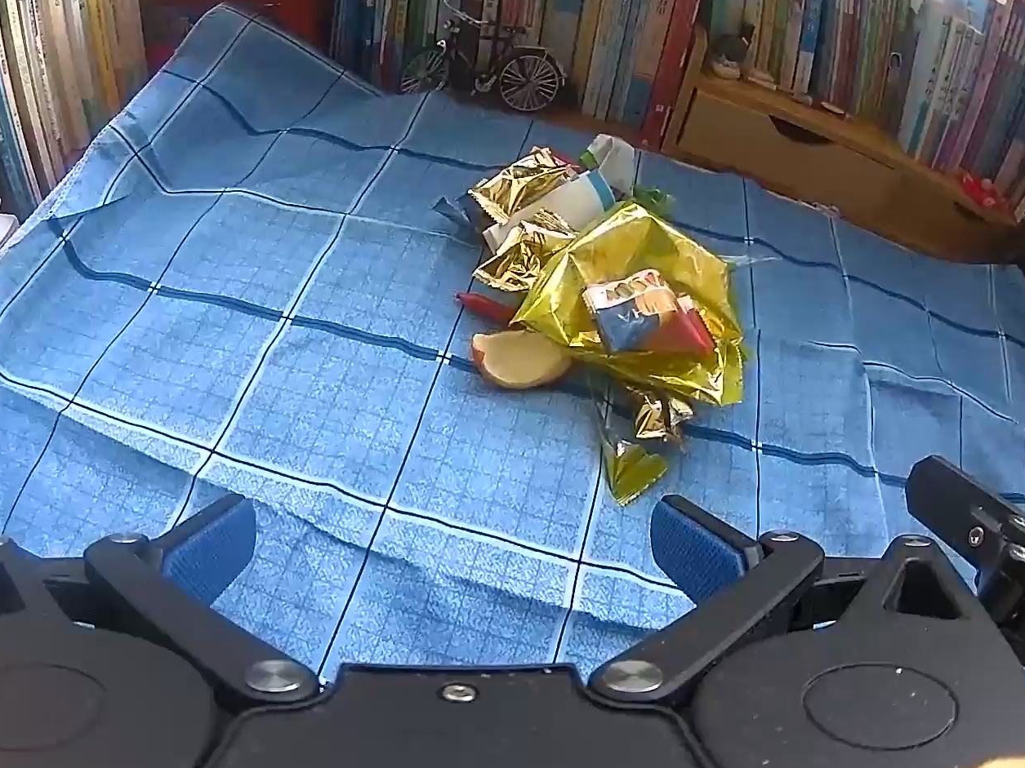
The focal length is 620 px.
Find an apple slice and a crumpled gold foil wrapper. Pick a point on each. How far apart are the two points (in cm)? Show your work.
Apple slice: at (519, 361), depth ~ 38.1 cm
Crumpled gold foil wrapper: at (649, 241), depth ~ 38.9 cm
Difference in the image plane ~ 11.8 cm
Depth difference = 38.9 - 38.1 = 0.8 cm
Distance = sqrt(difference in the image plane**2 + depth difference**2) = sqrt(11.8**2 + 0.8**2) = 11.8 cm
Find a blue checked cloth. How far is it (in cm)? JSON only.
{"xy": [266, 295], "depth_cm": 41.1}
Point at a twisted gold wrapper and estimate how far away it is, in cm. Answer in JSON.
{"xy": [634, 467], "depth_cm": 34.1}
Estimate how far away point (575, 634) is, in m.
0.291
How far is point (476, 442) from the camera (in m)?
0.357
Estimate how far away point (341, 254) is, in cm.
44.0
